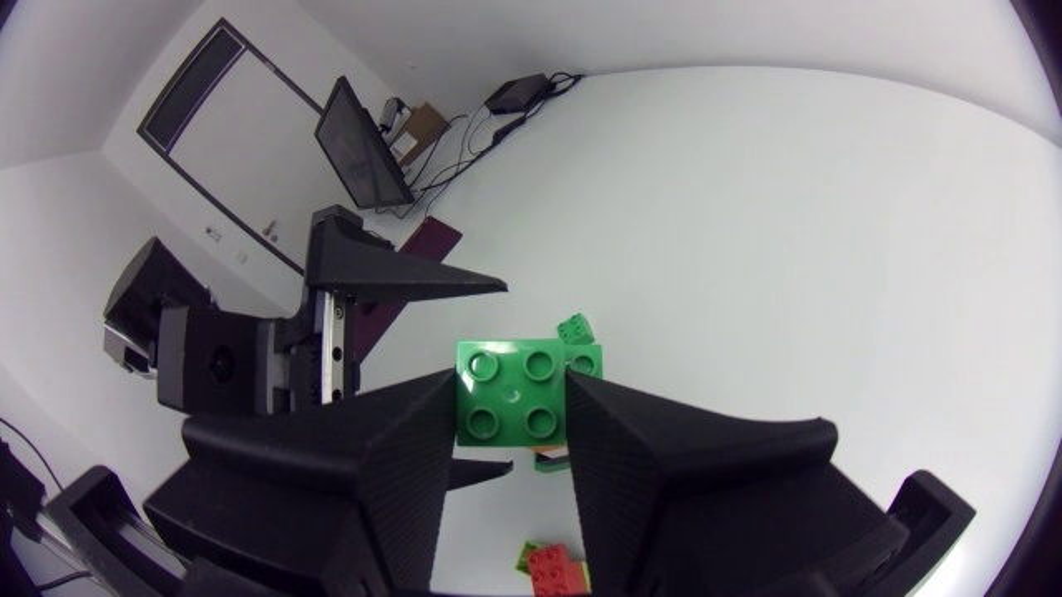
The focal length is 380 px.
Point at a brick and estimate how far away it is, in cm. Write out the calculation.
Location: (516, 392)
Opposite edges: (511, 340), (511, 445)
Size in pixels = 445 - 340 = 105 px
Actual size: about 3.0 cm
Distance from the camera = focal length * actual size / size in pixels = 380 * 3.0 / 105 = 10.9 cm
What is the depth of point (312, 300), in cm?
15.6
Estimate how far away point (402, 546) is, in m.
0.051
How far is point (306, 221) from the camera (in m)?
2.455
